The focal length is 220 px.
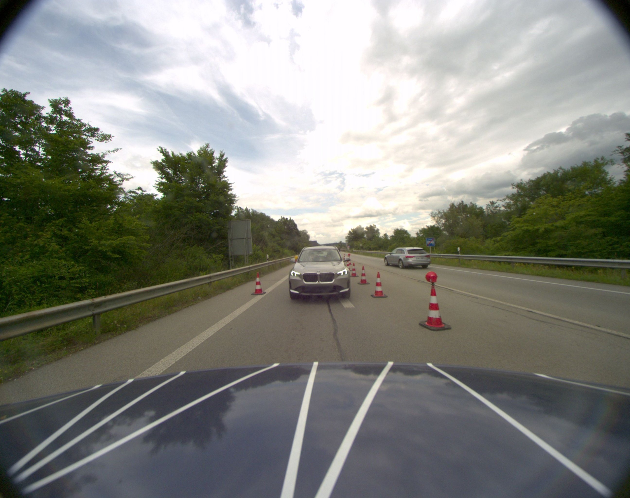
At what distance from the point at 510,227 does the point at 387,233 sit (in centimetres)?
6545

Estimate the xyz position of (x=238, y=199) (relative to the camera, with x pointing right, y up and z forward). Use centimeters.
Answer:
(-558, 373, 1579)

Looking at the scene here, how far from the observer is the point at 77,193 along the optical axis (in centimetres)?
673

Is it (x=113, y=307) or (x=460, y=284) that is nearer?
(x=113, y=307)

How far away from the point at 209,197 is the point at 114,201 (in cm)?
830

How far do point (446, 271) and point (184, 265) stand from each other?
48.5 ft

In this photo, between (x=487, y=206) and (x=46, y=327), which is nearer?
(x=46, y=327)

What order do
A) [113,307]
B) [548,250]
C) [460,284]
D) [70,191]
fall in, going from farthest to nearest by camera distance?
[548,250]
[460,284]
[70,191]
[113,307]

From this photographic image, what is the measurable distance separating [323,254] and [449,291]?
4591mm

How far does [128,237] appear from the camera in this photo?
7231 millimetres

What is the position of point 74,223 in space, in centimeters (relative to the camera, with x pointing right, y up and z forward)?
(-705, 83, 646)

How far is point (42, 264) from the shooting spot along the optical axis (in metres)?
4.98

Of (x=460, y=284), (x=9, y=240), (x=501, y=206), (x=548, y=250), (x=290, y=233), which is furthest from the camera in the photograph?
(x=501, y=206)

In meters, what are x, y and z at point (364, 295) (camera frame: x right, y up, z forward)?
(1.65, -1.52, 7.58)

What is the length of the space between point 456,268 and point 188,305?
15.4 m

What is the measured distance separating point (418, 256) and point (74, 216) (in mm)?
15008

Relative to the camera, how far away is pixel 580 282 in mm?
8267

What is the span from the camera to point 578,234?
11.9 metres

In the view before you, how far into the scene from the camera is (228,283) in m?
9.49

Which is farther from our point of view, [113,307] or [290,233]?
[290,233]

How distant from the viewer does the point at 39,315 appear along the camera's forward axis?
4.17m

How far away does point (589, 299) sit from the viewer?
608 centimetres

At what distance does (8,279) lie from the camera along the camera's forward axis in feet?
13.9
